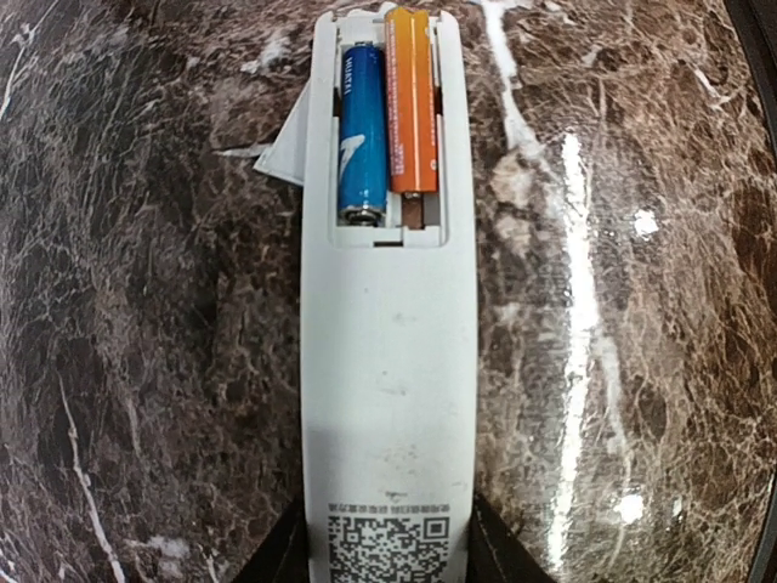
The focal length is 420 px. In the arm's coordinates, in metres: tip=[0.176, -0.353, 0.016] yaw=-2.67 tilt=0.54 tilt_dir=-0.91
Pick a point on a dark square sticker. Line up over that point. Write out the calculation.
Dark square sticker: at (389, 542)
Where the gripper would land: (388, 513)
Error right in the image ≈ 0.001 m
Error up in the image ≈ 0.000 m
Image right, in the arm's axes = (cos(yaw), sin(yaw)) = (cos(-2.67), sin(-2.67)) = (-0.891, -0.454)
Image up, in the arm's axes = (-sin(yaw), cos(yaw)) = (0.454, -0.891)
Move = error right * image right + error up * image up = 0.001 * (-0.891, -0.454) + 0.000 * (0.454, -0.891) = (-0.001, 0.000) m
Goal = tip + move = (0.176, -0.353) + (-0.001, 0.000) = (0.175, -0.353) m
Distance to move = sqrt((-0.001)^2 + 0.000^2) = 0.001 m
Already lined up (within 0.02 m)? 0.001 < 0.02, so yes
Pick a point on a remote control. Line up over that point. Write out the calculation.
Remote control: at (389, 366)
Where the gripper would land: (388, 513)
Error right in the image ≈ 0.003 m
Error up in the image ≈ 0.038 m
Image right, in the arm's axes = (cos(yaw), sin(yaw)) = (cos(-2.67), sin(-2.67)) = (-0.891, -0.454)
Image up, in the arm's axes = (-sin(yaw), cos(yaw)) = (0.454, -0.891)
Move = error right * image right + error up * image up = 0.003 * (-0.891, -0.454) + 0.038 * (0.454, -0.891) = (0.015, -0.035) m
Goal = tip + move = (0.176, -0.353) + (0.015, -0.035) = (0.191, -0.388) m
Distance to move = sqrt(0.015^2 + (-0.035)^2) = 0.038 m
Already lined up (within 0.02 m)? 0.038 >= 0.02, so no
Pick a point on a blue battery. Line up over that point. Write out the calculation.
Blue battery: at (362, 135)
Where the gripper would land: (388, 513)
Error right in the image ≈ -0.002 m
Error up in the image ≈ 0.085 m
Image right, in the arm's axes = (cos(yaw), sin(yaw)) = (cos(-2.67), sin(-2.67)) = (-0.891, -0.454)
Image up, in the arm's axes = (-sin(yaw), cos(yaw)) = (0.454, -0.891)
Move = error right * image right + error up * image up = -0.002 * (-0.891, -0.454) + 0.085 * (0.454, -0.891) = (0.040, -0.075) m
Goal = tip + move = (0.176, -0.353) + (0.040, -0.075) = (0.216, -0.428) m
Distance to move = sqrt(0.040^2 + (-0.075)^2) = 0.085 m
Already lined up (within 0.02 m)? 0.085 >= 0.02, so no
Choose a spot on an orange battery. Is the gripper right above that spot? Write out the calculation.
Orange battery: at (412, 102)
Where the gripper would land: (388, 513)
Error right in the image ≈ 0.009 m
Error up in the image ≈ 0.092 m
Image right, in the arm's axes = (cos(yaw), sin(yaw)) = (cos(-2.67), sin(-2.67)) = (-0.891, -0.454)
Image up, in the arm's axes = (-sin(yaw), cos(yaw)) = (0.454, -0.891)
Move = error right * image right + error up * image up = 0.009 * (-0.891, -0.454) + 0.092 * (0.454, -0.891) = (0.034, -0.086) m
Goal = tip + move = (0.176, -0.353) + (0.034, -0.086) = (0.210, -0.439) m
Distance to move = sqrt(0.034^2 + (-0.086)^2) = 0.092 m
Lined up (within 0.02 m)? 0.092 >= 0.02, so no
